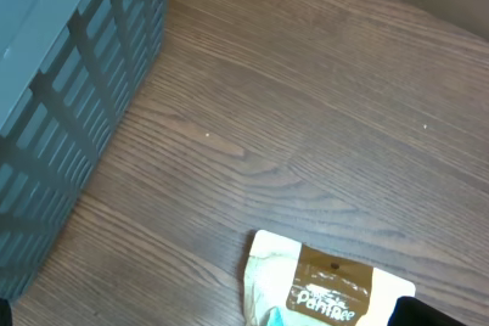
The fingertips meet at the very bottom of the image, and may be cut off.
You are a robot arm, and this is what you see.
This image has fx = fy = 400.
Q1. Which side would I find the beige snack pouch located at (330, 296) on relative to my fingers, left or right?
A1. Right.

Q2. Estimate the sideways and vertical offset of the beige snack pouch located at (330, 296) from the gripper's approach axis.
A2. 12.2 cm to the right / 18.2 cm down.

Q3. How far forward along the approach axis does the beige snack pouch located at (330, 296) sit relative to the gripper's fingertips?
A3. 20.0 cm.

